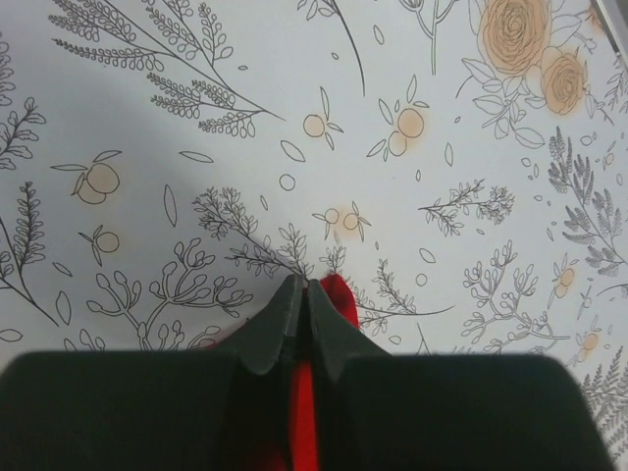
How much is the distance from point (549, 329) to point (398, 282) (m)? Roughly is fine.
about 0.11 m
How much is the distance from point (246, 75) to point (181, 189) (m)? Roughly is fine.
about 0.04 m
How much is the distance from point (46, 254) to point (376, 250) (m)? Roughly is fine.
about 0.12 m
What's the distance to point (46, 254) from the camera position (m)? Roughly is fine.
about 0.12 m
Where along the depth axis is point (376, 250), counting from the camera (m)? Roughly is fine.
about 0.16 m
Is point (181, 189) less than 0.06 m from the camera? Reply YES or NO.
NO
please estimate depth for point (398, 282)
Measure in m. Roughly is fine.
about 0.17 m
